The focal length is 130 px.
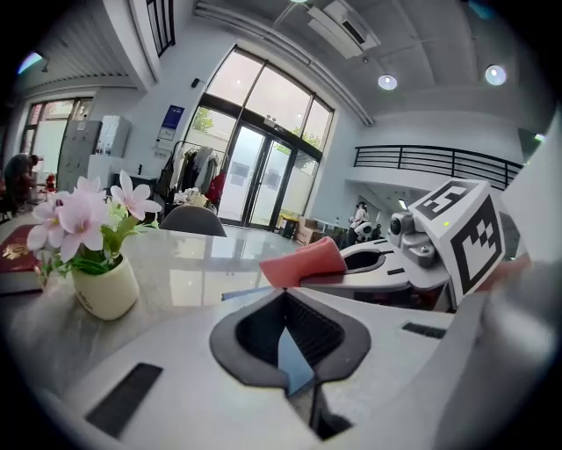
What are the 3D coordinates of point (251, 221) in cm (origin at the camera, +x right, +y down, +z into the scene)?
(-77.8, -4.2, 335.8)

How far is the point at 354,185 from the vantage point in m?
4.30

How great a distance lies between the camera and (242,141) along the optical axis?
2.75 m

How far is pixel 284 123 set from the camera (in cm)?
302.2

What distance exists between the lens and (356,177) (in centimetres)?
386.8

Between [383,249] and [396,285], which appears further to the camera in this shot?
[383,249]

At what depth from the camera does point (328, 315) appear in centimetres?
6.1

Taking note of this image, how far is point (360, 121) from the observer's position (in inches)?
148.15

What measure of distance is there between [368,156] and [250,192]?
392.9cm

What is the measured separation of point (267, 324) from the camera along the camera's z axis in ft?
0.26

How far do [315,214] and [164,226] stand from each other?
142.75 inches

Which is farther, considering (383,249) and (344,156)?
(344,156)

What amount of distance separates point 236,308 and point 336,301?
0.06 m

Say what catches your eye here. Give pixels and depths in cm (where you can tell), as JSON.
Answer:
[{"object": "notebook", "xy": [243, 293]}, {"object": "cloth", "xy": [303, 263], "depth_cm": 12.8}]

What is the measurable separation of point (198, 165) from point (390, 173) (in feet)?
15.49

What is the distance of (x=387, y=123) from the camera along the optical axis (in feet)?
10.20

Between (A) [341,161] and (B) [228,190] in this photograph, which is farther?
(A) [341,161]

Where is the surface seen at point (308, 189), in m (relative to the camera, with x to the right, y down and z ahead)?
(0.808, -1.004, 3.884)
